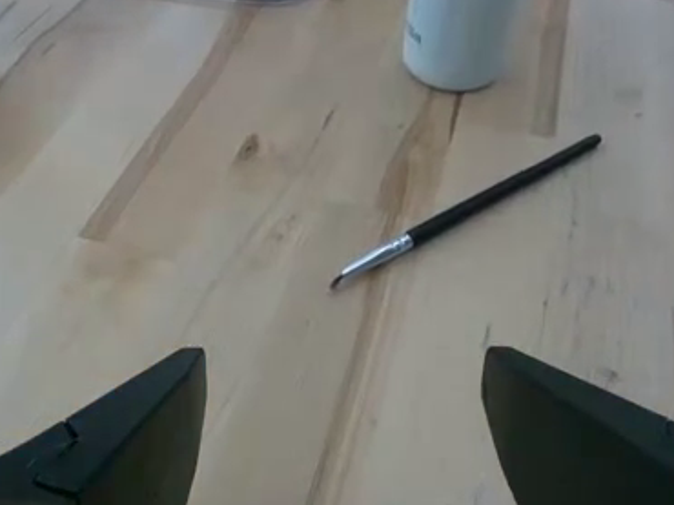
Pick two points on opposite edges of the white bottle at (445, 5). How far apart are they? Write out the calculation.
Real size ~ 4.3 cm
Edge pixels: (410, 1), (511, 14)
Apparent size = sqrt((511 - 410)**2 + (14 - 1)**2) = 102 px
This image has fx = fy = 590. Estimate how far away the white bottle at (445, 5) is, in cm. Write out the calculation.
Depth = focal length * real size / apparent size = 590 * 4.3 / 102 = 24.9 cm
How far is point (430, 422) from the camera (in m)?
0.176
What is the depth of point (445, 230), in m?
0.222
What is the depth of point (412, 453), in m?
0.171
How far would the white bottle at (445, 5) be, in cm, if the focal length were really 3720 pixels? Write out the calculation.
Depth = focal length * real size / apparent size = 3720 * 4.3 / 102 = 156.8 cm
